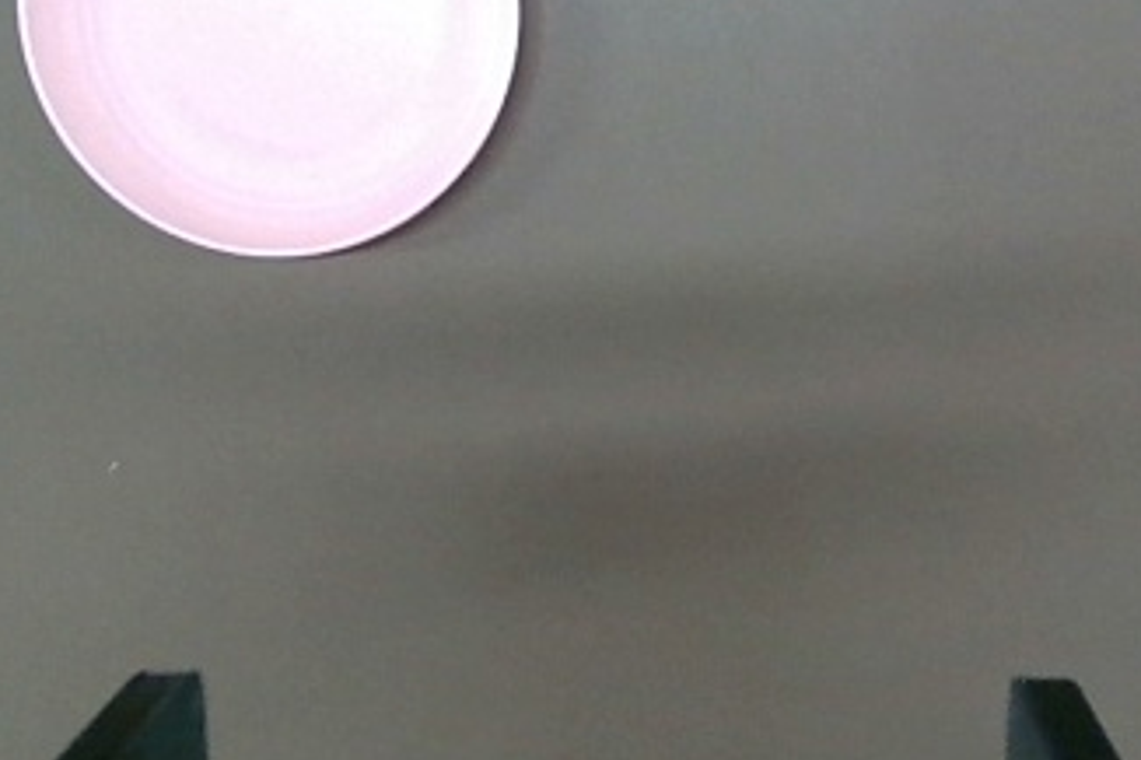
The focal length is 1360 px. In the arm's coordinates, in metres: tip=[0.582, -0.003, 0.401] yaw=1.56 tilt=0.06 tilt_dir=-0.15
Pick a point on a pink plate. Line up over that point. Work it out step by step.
Pink plate: pixel (271, 5)
Spot straight below the gripper: (680, 201)
Offset right in the image: about -0.165 m
Offset up in the image: about 0.085 m
Image right, in the arm's axes = (cos(yaw), sin(yaw)) = (cos(1.56), sin(1.56)) = (0.011, 1.000)
Image up, in the arm's axes = (-sin(yaw), cos(yaw)) = (-1.000, 0.011)
Move = offset right * image right + offset up * image up = -0.165 * (0.011, 1.000) + 0.085 * (-1.000, 0.011) = (-0.087, -0.164) m
Target = tip + move = (0.582, -0.003) + (-0.087, -0.164) = (0.495, -0.167) m
Length of the move = sqrt((-0.087)^2 + (-0.164)^2) = 0.186 m
Lined up to begin with (within 0.02 m)? 0.186 >= 0.02, so no
